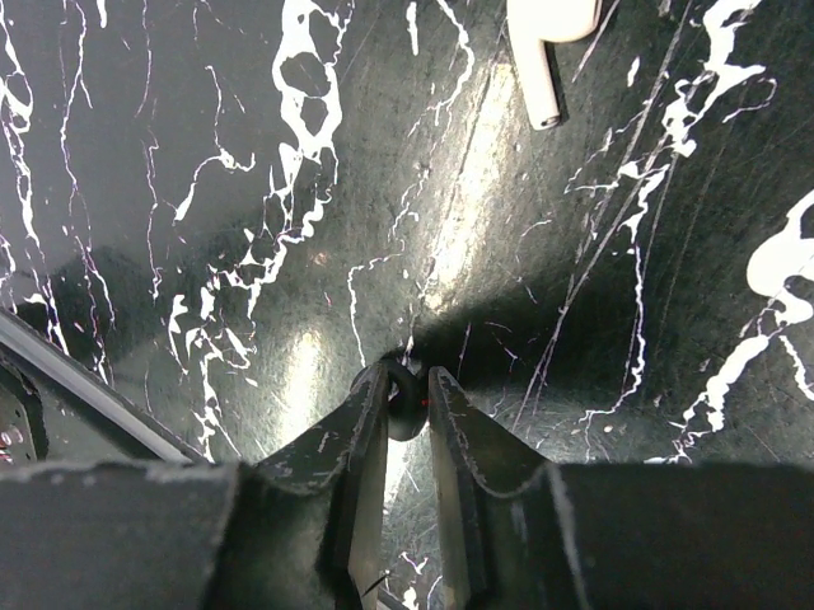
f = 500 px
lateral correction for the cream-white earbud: right
